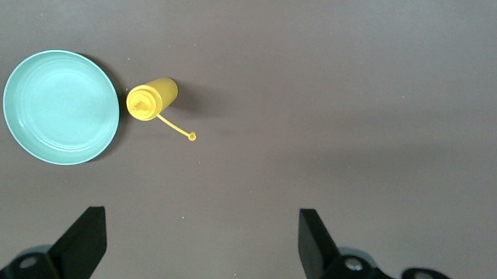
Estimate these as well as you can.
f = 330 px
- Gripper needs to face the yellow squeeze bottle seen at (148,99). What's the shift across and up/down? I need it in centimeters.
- Left by 8.9 cm / up by 2.5 cm
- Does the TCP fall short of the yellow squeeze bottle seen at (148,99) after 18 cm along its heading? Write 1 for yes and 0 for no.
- 1
